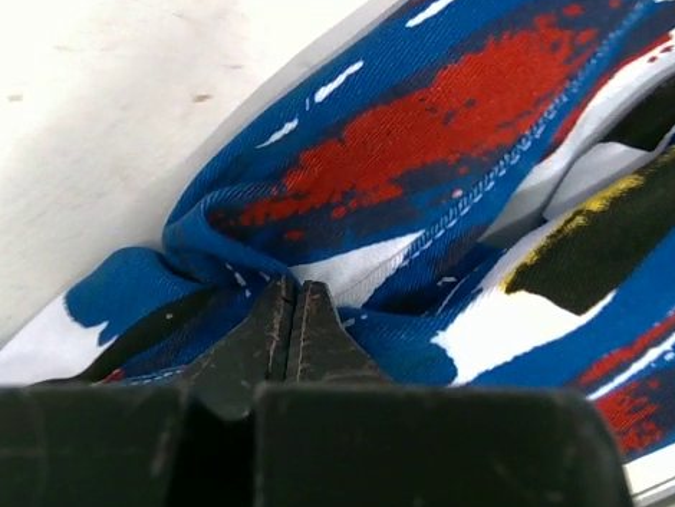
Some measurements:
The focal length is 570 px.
Prompt: Is it the case that the spot at pixel (188, 277) is closer to the camera than the spot at pixel (234, 55)? True or false?
Response: False

Prompt: Estimate the distance from the camera to the spot at pixel (63, 35). Round it.
Response: About 14 cm

Prompt: how far away is the spot at pixel (629, 352) from the camera in this shot
Round it.
Response: About 18 cm

Prompt: How far back from the lens is the spot at pixel (296, 187)? Round it.
Response: About 15 cm

Prompt: How far does the spot at pixel (285, 310) lie from the point of view of this shot? Round it.
Response: About 12 cm

Prompt: Measure how far the spot at pixel (629, 352) and the spot at pixel (63, 35) are from each other. Round it.
Response: About 18 cm

